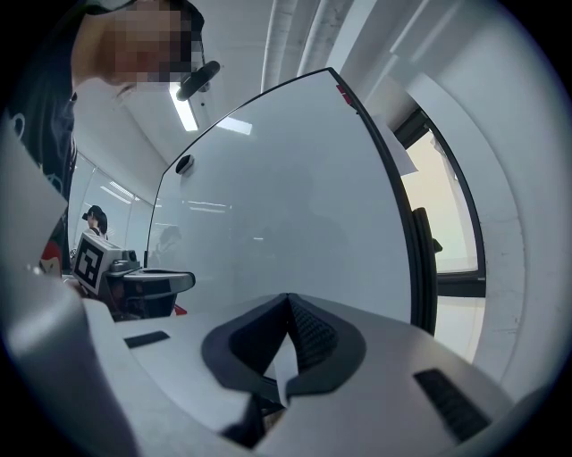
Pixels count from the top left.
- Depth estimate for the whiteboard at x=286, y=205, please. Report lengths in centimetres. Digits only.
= 25.9
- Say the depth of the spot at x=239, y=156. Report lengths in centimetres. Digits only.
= 35.8
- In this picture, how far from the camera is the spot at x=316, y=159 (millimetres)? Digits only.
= 250
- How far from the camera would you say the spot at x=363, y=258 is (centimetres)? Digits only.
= 18.5
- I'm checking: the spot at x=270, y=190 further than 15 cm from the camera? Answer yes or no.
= Yes.
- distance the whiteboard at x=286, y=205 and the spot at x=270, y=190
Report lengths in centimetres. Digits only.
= 5.7
